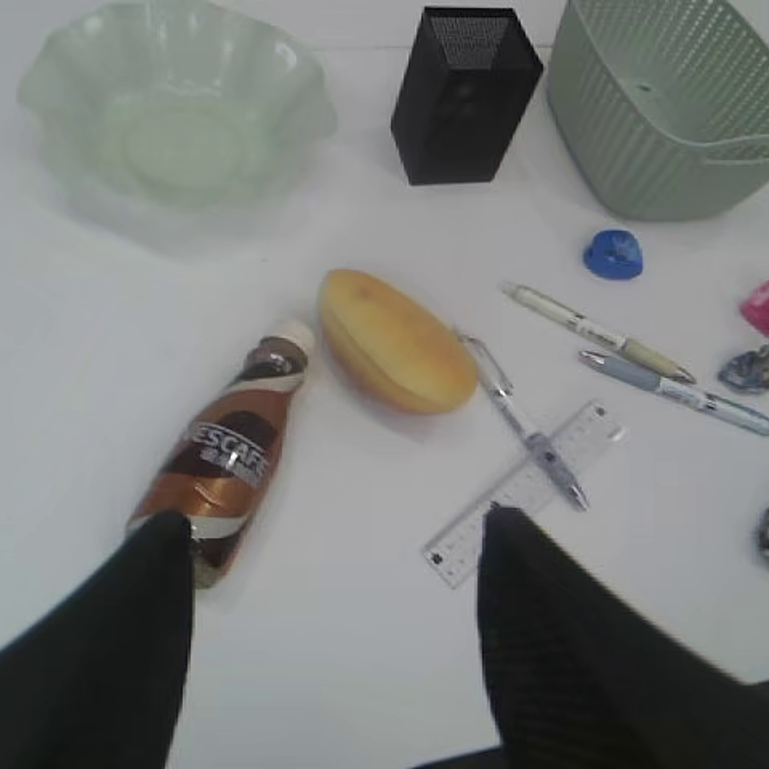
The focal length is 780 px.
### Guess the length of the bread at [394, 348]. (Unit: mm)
~109 millimeters

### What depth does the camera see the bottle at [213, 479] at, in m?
~0.402 meters

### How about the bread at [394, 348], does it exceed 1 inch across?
yes

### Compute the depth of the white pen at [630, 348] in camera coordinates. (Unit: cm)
~55.3 centimeters

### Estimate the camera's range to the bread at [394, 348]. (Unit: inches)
~18.2 inches

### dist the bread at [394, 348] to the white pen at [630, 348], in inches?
~7.7 inches

